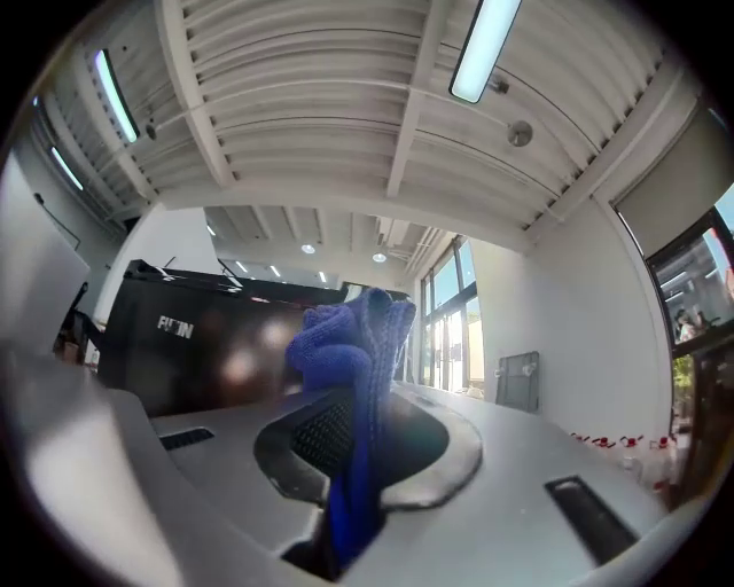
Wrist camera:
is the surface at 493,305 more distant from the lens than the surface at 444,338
no
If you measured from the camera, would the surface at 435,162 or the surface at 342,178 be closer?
the surface at 435,162
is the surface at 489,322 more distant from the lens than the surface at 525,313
yes
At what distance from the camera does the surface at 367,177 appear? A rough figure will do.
~1.7 m
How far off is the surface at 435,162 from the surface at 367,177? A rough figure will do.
~0.7 m
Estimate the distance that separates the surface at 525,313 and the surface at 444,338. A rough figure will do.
~2.8 m
